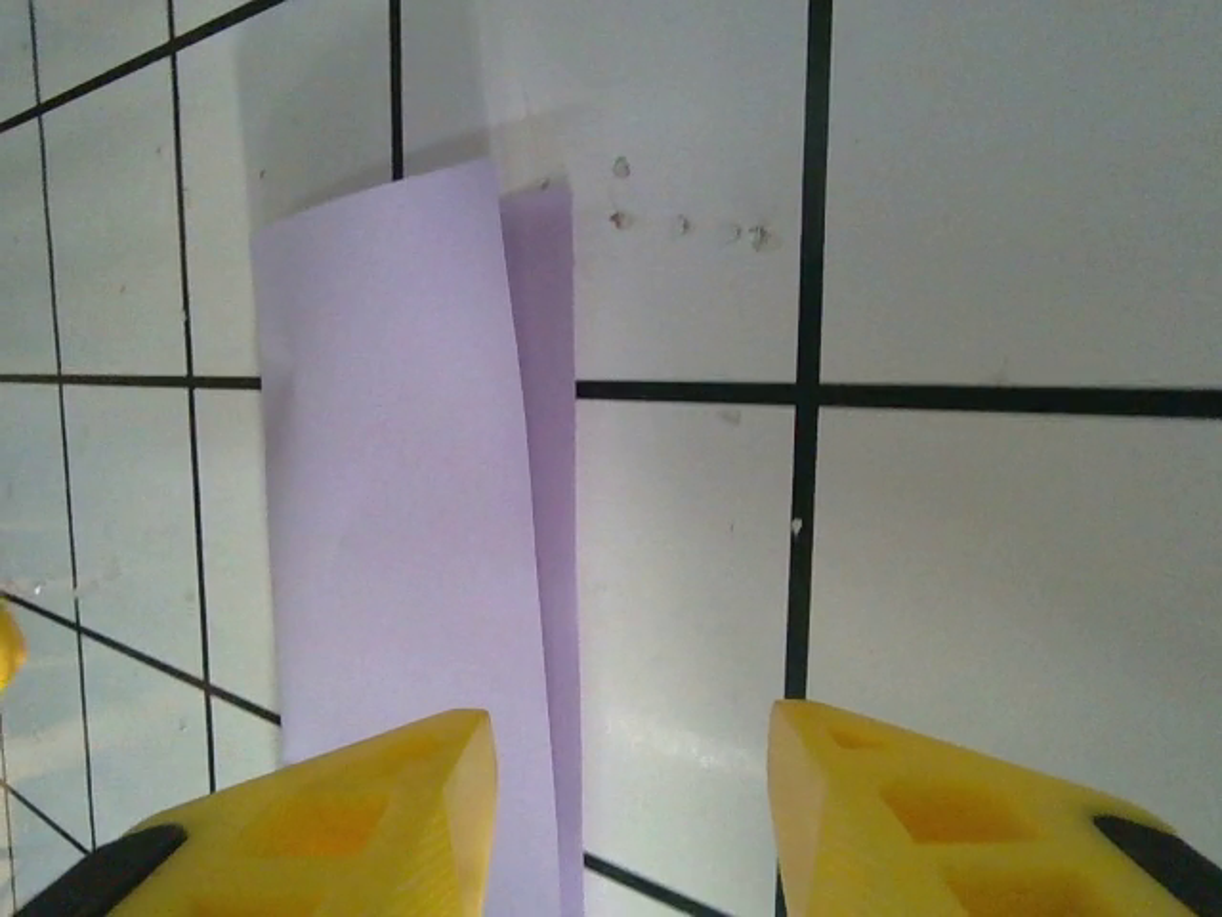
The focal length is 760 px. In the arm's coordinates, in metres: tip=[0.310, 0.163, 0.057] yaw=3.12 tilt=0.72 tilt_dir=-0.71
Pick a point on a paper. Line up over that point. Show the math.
Paper: at (405, 511)
Where the gripper would land: (777, 653)
Offset right in the image ≈ -0.093 m
Offset up in the image ≈ 0.022 m
Image right, in the arm's axes = (cos(yaw), sin(yaw)) = (cos(3.12), sin(3.12)) = (-1.000, 0.022)
Image up, in the arm's axes = (-sin(yaw), cos(yaw)) = (-0.022, -1.000)
Move = offset right × image right + offset up × image up = -0.093 × (-1.000, 0.022) + 0.022 × (-0.022, -1.000) = (0.093, -0.024) m
Target = tip + move = (0.310, 0.163) + (0.093, -0.024) = (0.403, 0.139) m
Distance to move = √(0.093² + (-0.024)²) = 0.096 m
Lined up already (within 0.02 m)? 0.096 ≥ 0.02, so no
